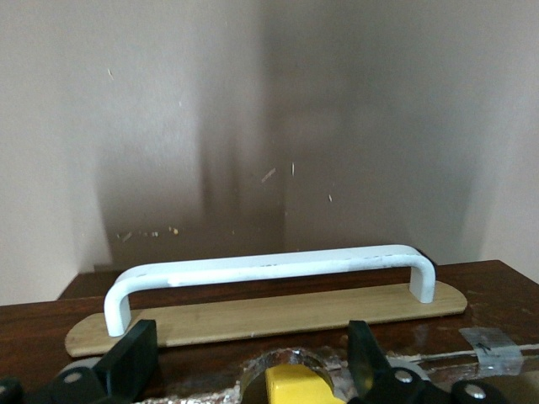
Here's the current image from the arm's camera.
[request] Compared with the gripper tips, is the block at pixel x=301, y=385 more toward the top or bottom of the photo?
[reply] The block at pixel x=301, y=385 is nearer the bottom of the photo than the gripper tips.
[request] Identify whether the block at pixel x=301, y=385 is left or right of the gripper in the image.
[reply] Right, that's it.
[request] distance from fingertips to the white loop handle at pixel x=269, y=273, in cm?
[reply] 3.2 centimetres in a straight line.
